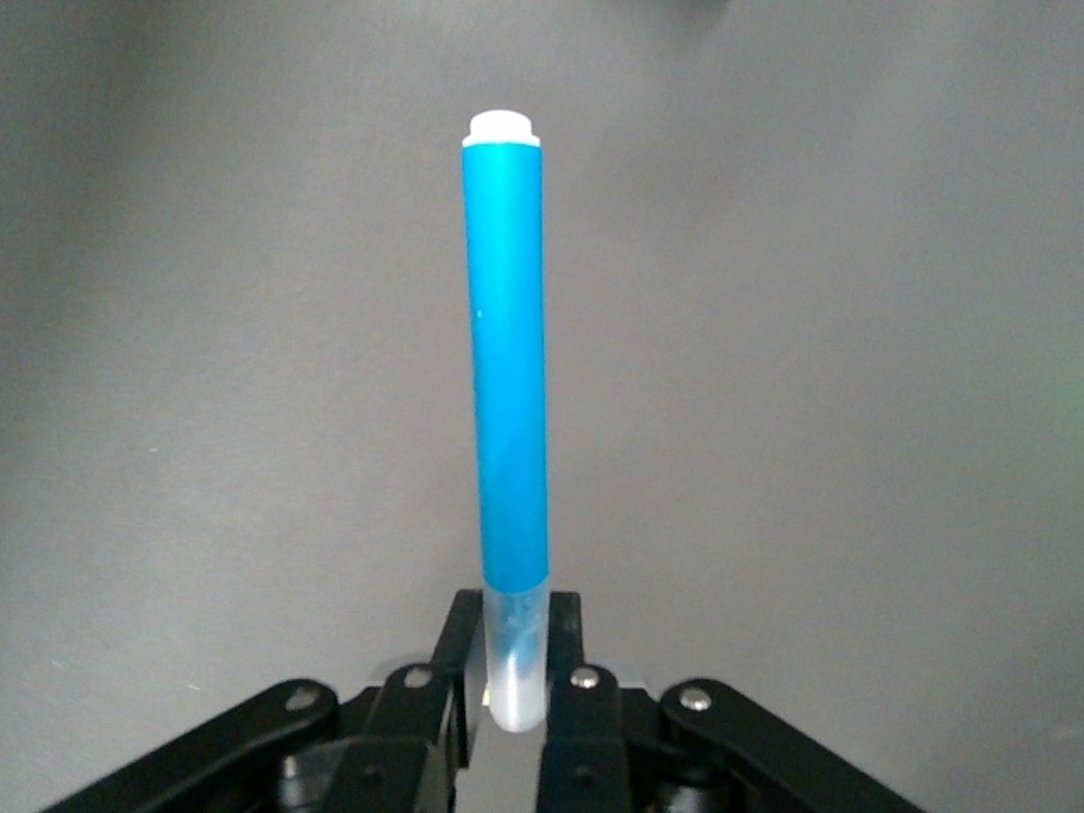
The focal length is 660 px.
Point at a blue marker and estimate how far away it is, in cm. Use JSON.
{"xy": [502, 151], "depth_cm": 11.7}
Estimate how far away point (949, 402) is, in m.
0.474
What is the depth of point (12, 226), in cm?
35.0
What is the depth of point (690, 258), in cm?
41.7
